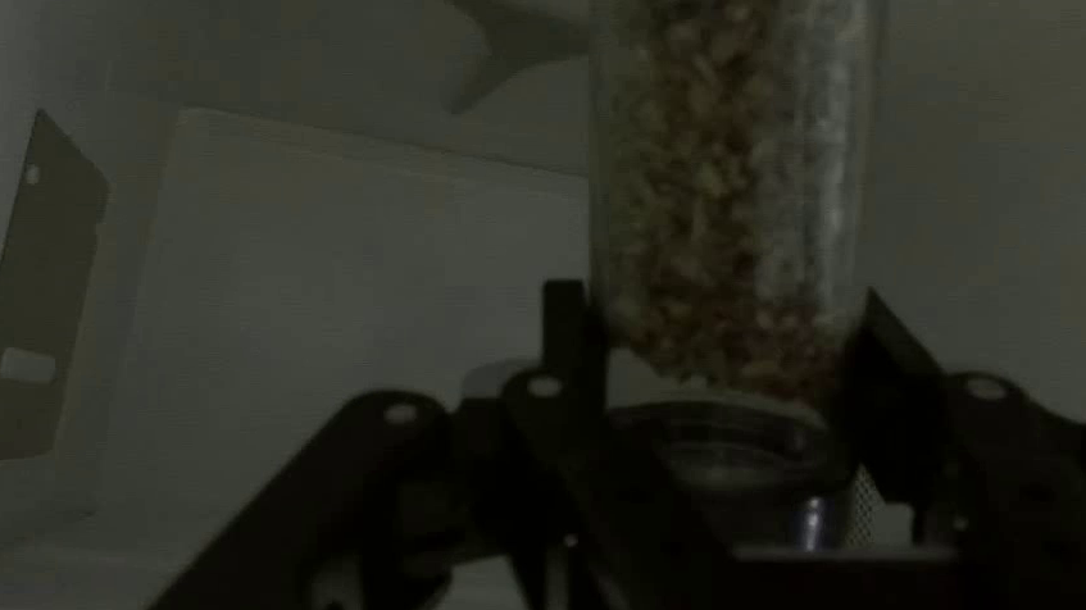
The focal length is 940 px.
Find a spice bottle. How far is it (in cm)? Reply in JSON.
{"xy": [739, 169], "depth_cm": 13.0}
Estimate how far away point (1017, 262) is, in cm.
36.5
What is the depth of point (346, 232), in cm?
55.2
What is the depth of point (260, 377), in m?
0.526
